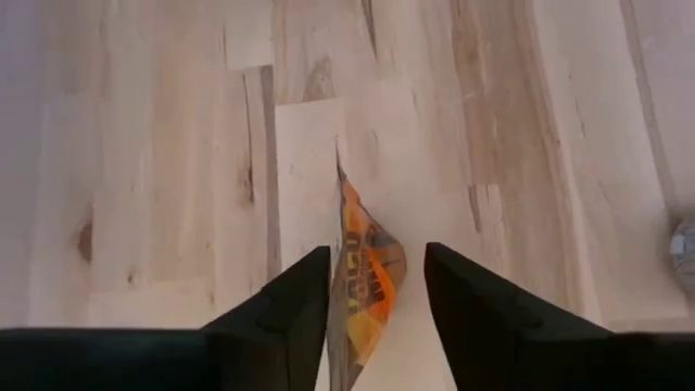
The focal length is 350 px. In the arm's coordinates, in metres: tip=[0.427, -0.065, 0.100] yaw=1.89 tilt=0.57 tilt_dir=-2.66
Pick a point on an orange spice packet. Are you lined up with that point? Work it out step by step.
Orange spice packet: at (370, 269)
Spot straight below the gripper: (385, 265)
Gap right in the picture ≈ -0.006 m
Gap up in the picture ≈ -0.002 m
Picture right, in the arm's axes = (cos(yaw), sin(yaw)) = (cos(1.89), sin(1.89)) = (-0.314, 0.949)
Picture up, in the arm's axes = (-sin(yaw), cos(yaw)) = (-0.949, -0.314)
Move = gap right × picture right + gap up × picture up = -0.006 × (-0.314, 0.949) + (-0.002) × (-0.949, -0.314) = (0.004, -0.005) m
Goal = tip + move = (0.427, -0.065) + (0.004, -0.005) = (0.431, -0.070) m
Length of the move = √(0.004² + (-0.005)²) = 0.006 m
Lined up (within 0.02 m)? 0.006 < 0.02, so yes
